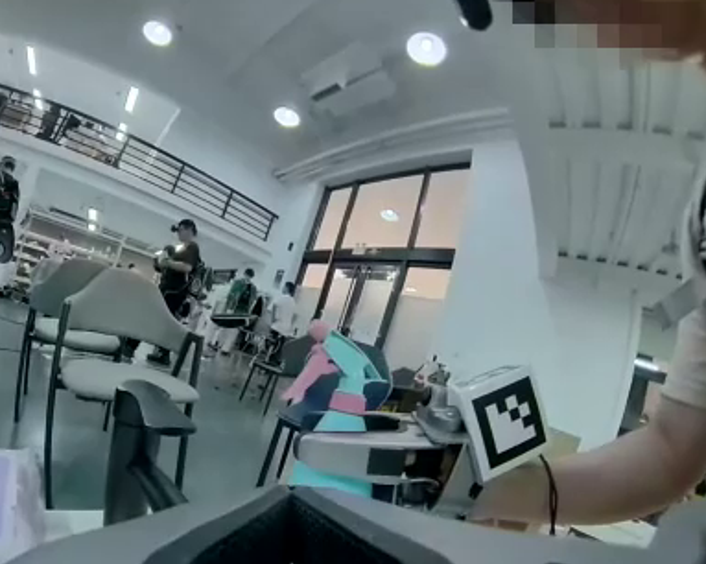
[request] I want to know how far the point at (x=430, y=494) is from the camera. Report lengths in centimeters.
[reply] The point at (x=430, y=494) sits about 16.9 centimeters away.
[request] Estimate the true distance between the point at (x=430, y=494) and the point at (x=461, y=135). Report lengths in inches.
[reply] Best guess: 214.9 inches.
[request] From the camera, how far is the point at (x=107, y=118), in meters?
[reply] Around 4.202 meters.
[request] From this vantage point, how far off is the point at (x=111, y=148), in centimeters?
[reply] Close to 392.0 centimeters.
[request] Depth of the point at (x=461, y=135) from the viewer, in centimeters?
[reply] Close to 462.6 centimeters.
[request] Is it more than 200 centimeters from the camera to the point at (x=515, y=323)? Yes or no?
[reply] Yes.
